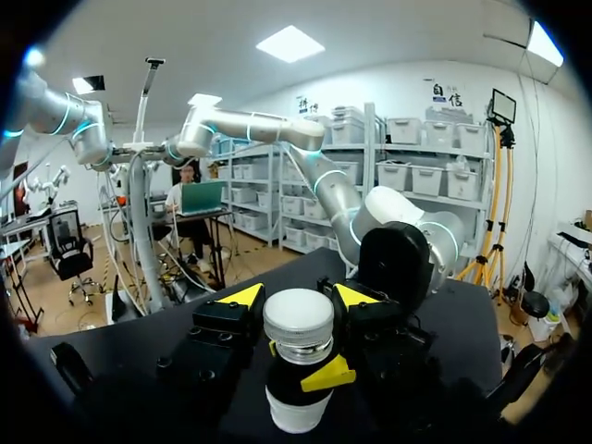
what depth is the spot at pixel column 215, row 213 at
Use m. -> 1.42 metres.
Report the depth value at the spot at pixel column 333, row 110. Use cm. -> Looks like 179 centimetres.
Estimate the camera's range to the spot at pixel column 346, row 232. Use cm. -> About 39 centimetres from the camera.
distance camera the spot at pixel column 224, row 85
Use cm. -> It's about 260 centimetres away.
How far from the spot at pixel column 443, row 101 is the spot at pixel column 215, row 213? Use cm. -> About 250 centimetres.
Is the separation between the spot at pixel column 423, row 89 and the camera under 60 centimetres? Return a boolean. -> false
